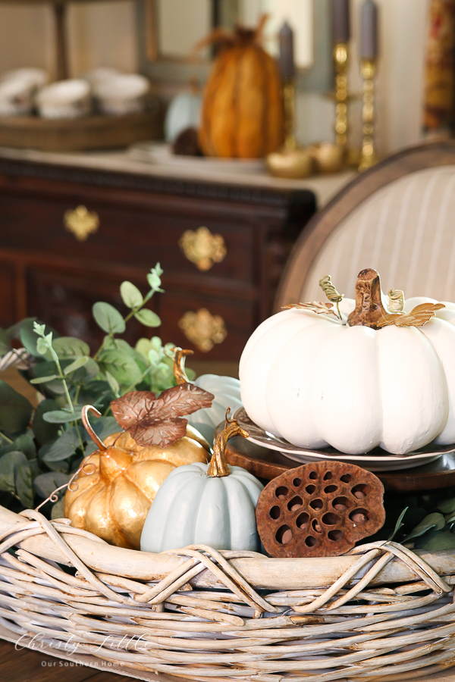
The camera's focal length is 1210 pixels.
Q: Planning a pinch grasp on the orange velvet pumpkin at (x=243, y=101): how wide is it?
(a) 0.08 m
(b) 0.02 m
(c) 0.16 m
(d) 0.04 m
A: c
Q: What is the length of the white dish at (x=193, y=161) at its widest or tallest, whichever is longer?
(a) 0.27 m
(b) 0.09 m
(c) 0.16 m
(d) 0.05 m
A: a
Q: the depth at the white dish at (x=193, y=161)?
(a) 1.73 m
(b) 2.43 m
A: b
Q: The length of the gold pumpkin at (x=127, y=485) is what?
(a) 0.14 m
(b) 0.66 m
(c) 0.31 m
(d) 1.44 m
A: a
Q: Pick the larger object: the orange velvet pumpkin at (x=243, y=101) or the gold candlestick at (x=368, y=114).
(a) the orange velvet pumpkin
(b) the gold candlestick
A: a
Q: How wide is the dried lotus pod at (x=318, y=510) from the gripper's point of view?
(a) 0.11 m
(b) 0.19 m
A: a
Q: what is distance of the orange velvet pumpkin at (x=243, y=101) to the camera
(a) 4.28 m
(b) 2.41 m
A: b
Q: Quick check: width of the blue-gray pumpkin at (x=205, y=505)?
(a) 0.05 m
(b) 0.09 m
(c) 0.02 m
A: b
